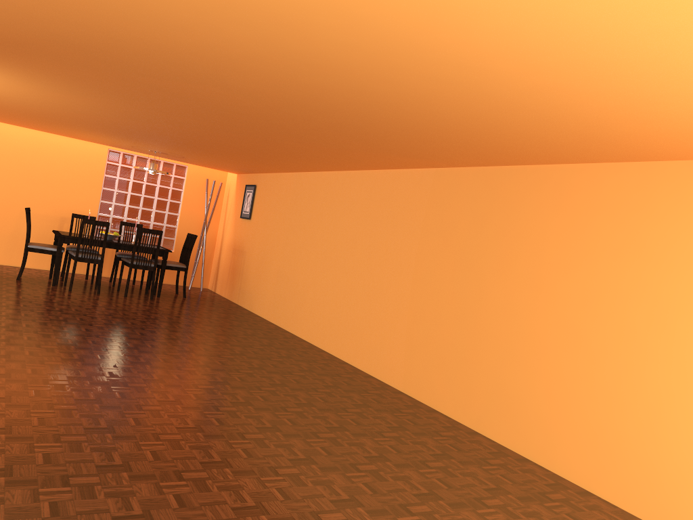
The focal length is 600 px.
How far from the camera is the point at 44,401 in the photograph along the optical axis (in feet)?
9.83

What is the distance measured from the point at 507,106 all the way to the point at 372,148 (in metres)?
1.76

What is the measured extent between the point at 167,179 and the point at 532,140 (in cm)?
645

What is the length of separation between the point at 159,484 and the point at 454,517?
1.20 meters

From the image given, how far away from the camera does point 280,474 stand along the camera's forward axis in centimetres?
260

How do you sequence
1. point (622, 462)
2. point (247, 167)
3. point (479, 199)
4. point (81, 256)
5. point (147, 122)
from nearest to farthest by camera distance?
point (622, 462), point (479, 199), point (147, 122), point (81, 256), point (247, 167)

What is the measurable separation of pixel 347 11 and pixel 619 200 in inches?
80.6

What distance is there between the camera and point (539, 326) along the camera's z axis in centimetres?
350

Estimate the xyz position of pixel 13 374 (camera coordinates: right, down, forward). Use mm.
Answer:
(-1848, 634, 3335)

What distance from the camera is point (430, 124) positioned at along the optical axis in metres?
3.08

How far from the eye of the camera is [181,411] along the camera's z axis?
321 centimetres

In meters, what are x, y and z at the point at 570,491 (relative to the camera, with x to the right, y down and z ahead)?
(1.13, 1.17, 3.04)

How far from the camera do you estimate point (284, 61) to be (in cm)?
240

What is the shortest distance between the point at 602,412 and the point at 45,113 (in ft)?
16.8

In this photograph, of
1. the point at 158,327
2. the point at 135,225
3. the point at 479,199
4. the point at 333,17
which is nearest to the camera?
the point at 333,17

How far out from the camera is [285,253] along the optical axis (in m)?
6.70

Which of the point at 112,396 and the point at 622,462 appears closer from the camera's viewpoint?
the point at 622,462

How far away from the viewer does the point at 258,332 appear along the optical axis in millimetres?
5974

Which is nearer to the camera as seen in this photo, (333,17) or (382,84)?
(333,17)

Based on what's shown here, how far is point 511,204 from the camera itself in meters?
3.83

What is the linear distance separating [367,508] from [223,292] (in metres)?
6.16

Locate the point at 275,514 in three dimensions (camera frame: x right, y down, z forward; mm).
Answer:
(-265, 947, 2232)

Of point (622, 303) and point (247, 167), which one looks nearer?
point (622, 303)
